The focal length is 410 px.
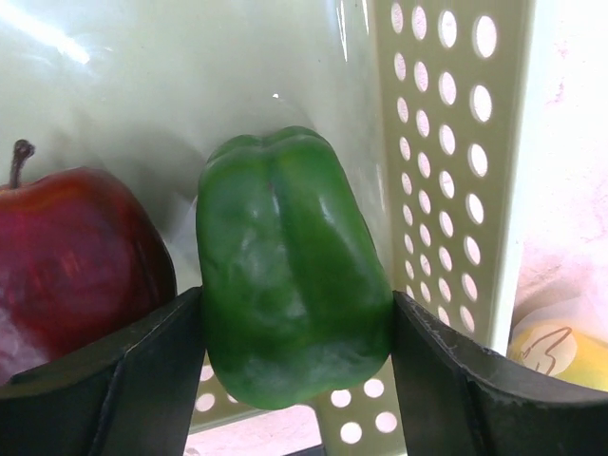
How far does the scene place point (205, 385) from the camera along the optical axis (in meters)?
0.176

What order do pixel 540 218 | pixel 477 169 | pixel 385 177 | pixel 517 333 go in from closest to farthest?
1. pixel 477 169
2. pixel 385 177
3. pixel 540 218
4. pixel 517 333

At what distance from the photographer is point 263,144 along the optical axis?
5.38 inches

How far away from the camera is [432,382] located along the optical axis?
89 mm

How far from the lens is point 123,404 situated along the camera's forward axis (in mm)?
80

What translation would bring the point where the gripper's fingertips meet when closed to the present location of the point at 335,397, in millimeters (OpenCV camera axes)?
(14, 39, 6)

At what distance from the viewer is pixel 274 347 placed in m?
0.123

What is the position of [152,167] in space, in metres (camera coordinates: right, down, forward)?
(-0.058, -0.023, 0.160)

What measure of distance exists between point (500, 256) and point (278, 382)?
2.93 inches

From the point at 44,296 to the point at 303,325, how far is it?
0.235ft

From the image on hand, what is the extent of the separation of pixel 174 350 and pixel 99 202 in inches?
2.01

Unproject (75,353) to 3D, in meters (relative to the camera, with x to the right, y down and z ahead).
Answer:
(-0.048, 0.027, 0.088)

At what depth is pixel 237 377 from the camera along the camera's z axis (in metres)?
0.125

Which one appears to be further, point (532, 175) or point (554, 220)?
point (554, 220)

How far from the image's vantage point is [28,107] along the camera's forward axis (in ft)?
0.468

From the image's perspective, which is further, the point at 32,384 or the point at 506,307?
the point at 506,307

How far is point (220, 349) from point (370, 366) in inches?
1.85

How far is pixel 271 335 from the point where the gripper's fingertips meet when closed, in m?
0.028

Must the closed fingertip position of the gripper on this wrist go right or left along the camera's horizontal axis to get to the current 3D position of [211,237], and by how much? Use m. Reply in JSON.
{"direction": "left", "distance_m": 0.026}

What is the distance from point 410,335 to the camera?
0.358 ft

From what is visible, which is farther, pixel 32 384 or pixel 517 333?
pixel 517 333

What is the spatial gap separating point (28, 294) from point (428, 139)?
12.5 cm

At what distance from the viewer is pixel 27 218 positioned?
116 mm

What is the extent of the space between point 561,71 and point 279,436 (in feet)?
0.868

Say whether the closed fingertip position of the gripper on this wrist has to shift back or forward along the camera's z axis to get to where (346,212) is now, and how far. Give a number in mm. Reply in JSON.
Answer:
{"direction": "back", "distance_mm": 24}

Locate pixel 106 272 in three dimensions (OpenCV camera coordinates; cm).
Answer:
(-5.7, 1.3, 12.0)

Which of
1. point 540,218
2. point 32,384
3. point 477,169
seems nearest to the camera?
point 32,384
